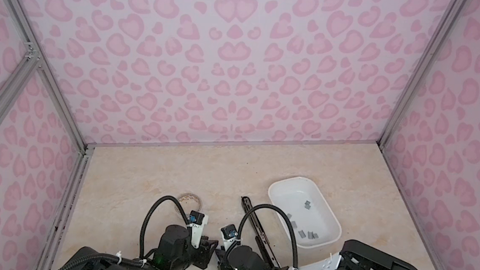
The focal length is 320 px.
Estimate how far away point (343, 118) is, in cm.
118.7
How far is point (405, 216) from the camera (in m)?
1.03
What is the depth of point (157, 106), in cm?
113.9
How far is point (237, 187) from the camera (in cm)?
110.4
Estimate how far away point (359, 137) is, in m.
1.26
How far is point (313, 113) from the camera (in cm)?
116.9
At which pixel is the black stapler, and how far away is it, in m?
(264, 245), 0.933 m
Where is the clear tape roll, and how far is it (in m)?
(187, 201), 1.065 m
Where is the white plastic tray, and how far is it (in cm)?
(314, 222), 100.8 cm
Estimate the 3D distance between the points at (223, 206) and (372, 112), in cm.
65.5
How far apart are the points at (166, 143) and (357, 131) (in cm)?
75.5
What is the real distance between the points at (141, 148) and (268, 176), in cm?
50.2
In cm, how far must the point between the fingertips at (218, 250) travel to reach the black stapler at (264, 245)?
13.7
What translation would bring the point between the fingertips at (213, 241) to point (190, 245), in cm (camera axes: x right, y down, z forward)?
-5.9, -1.0, -9.5
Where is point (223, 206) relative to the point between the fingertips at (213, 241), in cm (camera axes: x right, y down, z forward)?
3.4, -8.6, 12.9
